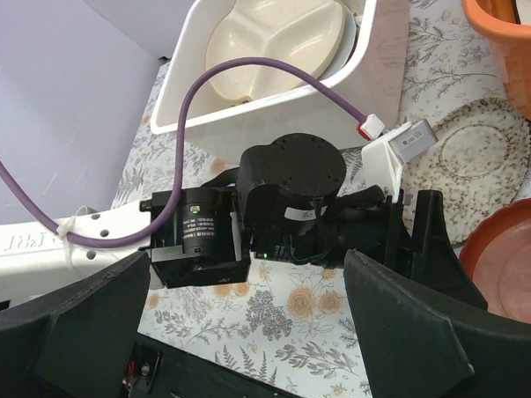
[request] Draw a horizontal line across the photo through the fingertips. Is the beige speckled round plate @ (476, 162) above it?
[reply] Yes
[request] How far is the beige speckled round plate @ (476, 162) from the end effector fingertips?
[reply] Approximately 339 millimetres
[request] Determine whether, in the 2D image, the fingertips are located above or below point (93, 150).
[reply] Below
